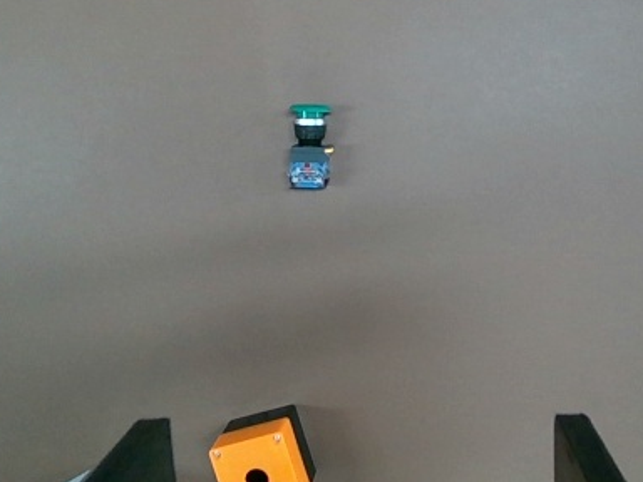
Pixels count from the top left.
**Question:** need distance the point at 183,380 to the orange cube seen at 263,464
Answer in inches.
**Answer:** About 5.1 inches

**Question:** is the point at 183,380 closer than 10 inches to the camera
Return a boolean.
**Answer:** False

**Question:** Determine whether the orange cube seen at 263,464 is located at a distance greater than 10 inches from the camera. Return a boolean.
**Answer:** True

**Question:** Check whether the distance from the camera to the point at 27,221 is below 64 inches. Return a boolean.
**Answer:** True

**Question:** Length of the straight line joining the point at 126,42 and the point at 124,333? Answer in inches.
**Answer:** About 11.5 inches

